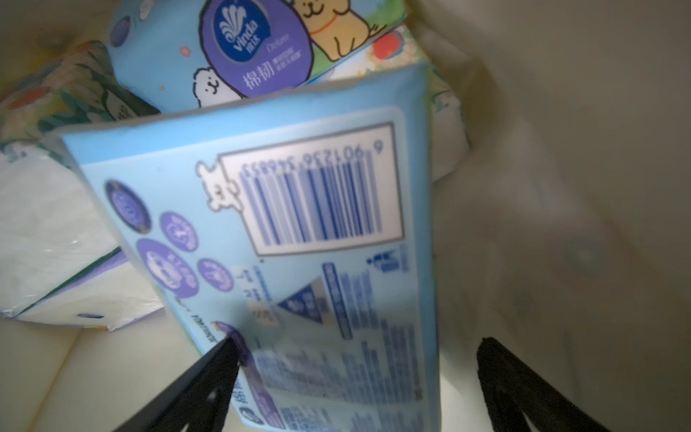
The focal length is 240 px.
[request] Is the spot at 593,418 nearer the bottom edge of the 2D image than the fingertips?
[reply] yes
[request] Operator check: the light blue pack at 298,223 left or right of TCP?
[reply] left
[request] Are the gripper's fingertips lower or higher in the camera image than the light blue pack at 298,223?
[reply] lower
